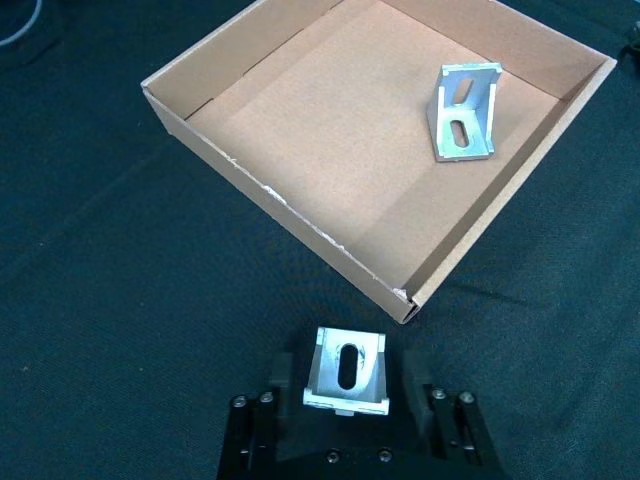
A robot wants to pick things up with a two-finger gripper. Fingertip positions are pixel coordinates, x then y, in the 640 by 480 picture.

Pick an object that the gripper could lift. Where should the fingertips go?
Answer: [[418, 114], [500, 117]]

